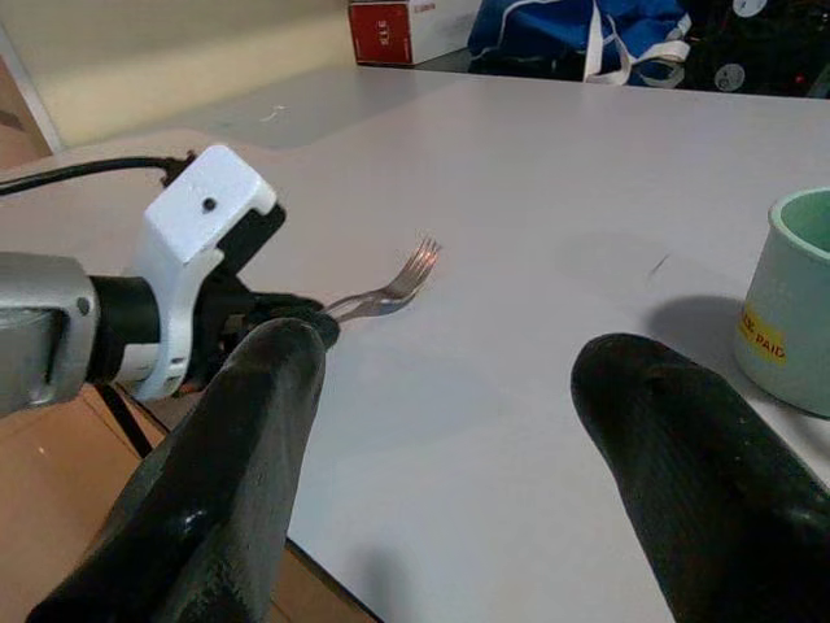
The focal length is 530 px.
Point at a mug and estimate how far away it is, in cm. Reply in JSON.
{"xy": [795, 301], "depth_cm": 21.5}
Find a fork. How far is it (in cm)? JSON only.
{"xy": [391, 288], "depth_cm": 34.6}
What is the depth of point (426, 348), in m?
0.30
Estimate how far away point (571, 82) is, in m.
0.71
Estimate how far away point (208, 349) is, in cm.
23.8
